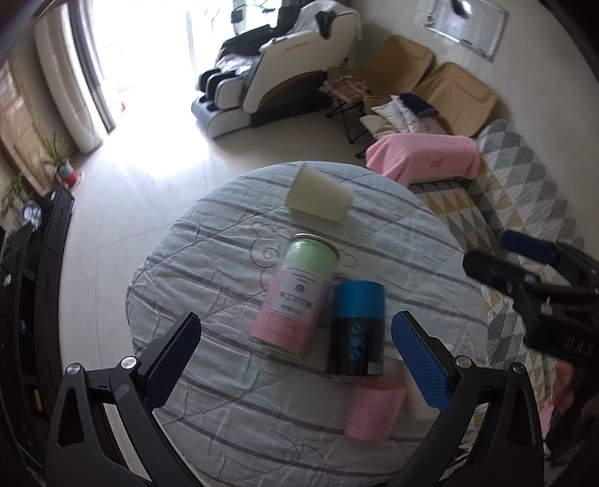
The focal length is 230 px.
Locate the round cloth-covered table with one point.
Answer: <210, 262>
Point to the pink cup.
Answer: <374, 410>
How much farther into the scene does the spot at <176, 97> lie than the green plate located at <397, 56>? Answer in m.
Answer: no green plate visible
